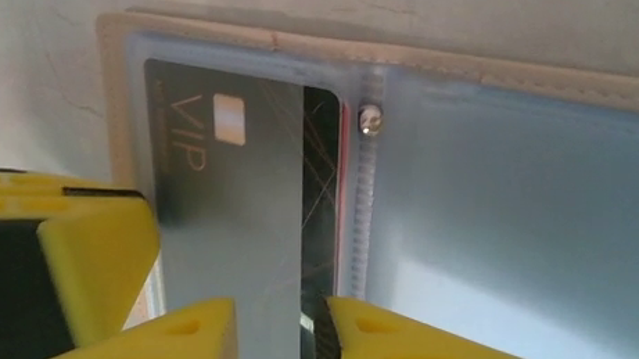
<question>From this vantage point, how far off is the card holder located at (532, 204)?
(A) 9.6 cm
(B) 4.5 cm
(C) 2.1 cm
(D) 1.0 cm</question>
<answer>A</answer>
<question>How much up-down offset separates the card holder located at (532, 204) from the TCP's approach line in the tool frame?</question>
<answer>Up 1.7 cm.</answer>
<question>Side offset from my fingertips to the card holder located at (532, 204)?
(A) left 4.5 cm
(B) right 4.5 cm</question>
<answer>B</answer>
